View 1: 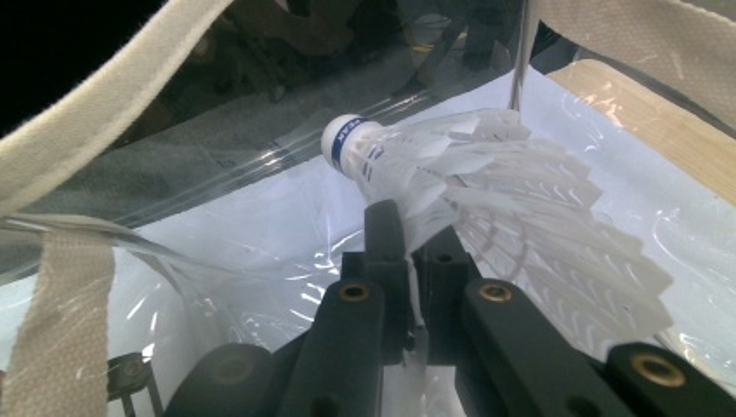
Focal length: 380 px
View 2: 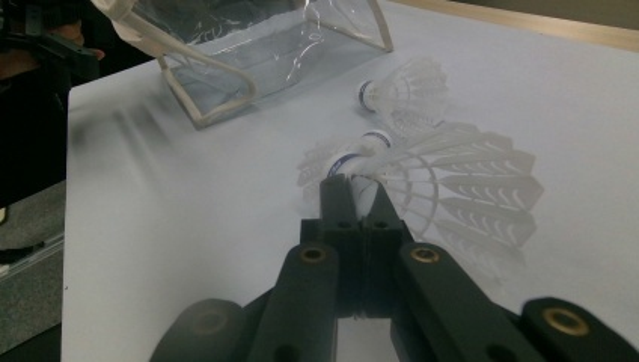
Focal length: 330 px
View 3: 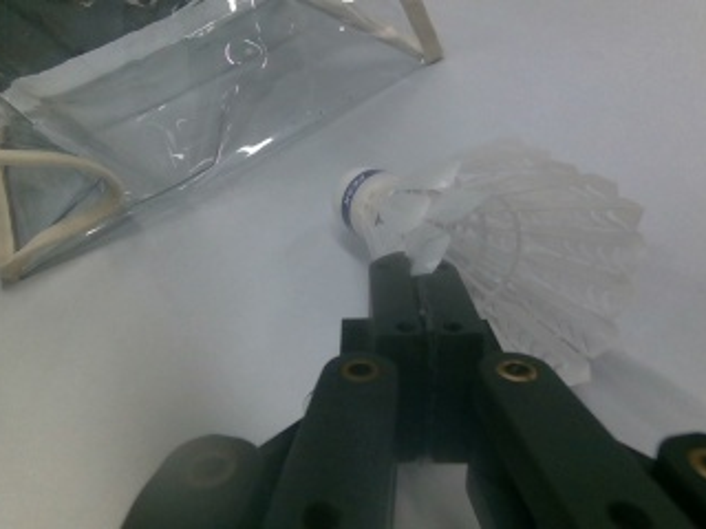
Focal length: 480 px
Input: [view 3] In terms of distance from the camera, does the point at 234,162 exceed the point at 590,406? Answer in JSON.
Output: {"estimate": true}
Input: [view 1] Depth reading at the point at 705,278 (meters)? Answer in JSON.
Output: {"estimate_m": 0.246}
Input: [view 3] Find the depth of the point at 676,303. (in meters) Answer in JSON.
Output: {"estimate_m": 0.138}
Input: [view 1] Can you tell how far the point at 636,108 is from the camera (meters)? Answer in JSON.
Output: {"estimate_m": 0.371}
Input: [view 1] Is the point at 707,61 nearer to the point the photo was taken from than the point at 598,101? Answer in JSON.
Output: {"estimate": true}
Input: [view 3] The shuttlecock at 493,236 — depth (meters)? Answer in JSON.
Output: {"estimate_m": 0.130}
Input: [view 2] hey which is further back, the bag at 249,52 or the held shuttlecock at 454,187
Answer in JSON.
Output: {"estimate": "bag"}
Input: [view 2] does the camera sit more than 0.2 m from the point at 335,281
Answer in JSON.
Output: {"estimate": false}
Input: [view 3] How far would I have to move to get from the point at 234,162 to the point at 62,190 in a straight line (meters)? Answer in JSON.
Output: {"estimate_m": 0.100}
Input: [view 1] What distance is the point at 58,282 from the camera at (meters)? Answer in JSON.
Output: {"estimate_m": 0.099}
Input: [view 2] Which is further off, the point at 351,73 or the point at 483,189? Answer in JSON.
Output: {"estimate": "point at 351,73"}
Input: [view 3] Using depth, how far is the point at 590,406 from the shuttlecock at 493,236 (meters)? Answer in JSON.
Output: {"estimate_m": 0.052}
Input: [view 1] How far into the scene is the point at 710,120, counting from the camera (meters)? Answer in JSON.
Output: {"estimate_m": 0.359}
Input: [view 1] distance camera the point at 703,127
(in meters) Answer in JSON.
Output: {"estimate_m": 0.354}
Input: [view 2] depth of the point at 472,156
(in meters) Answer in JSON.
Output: {"estimate_m": 0.146}
